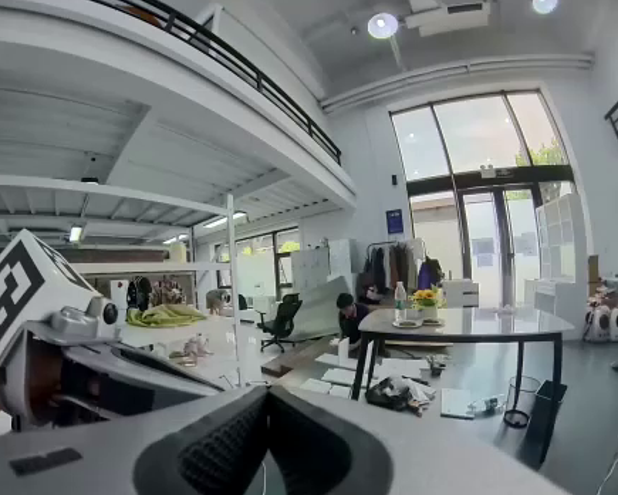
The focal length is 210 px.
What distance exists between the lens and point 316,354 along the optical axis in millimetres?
2712

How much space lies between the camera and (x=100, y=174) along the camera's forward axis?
2055 mm

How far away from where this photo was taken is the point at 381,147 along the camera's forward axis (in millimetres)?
4548

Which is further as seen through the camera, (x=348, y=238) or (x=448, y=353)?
(x=348, y=238)

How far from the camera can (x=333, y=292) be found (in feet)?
13.50

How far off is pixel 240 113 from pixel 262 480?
2.81 metres

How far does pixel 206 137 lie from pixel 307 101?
2697mm

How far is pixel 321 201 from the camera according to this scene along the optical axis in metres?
5.00

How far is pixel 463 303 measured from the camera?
335.6cm

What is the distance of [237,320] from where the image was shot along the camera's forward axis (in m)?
1.55

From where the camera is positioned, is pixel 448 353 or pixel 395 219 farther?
pixel 395 219

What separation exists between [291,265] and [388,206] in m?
2.40

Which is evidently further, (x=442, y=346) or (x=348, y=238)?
(x=348, y=238)

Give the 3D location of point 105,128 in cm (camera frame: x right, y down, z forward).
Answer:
(-194.5, -131.6, 148.4)

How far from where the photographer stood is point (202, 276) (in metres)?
1.86

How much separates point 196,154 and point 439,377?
370.1 cm

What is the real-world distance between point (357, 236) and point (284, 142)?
263.4 centimetres

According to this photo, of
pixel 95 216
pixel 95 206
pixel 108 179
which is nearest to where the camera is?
pixel 95 206

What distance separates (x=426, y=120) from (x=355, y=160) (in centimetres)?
182.5

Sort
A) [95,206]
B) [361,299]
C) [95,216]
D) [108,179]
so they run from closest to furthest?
[95,206], [95,216], [108,179], [361,299]

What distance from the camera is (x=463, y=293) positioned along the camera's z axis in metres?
3.39

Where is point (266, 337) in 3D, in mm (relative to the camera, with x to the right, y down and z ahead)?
(-845, 1857, 4101)

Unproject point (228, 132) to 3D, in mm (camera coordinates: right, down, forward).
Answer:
(-748, -1151, 1934)
